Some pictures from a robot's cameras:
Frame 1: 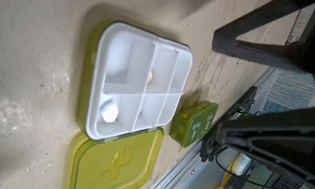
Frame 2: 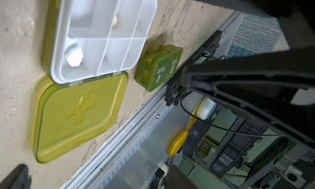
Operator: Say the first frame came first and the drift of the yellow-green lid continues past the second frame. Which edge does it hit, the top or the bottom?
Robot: The top.
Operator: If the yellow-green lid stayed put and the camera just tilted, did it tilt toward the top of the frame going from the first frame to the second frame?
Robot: No.
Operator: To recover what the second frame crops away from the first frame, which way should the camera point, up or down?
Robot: Up.
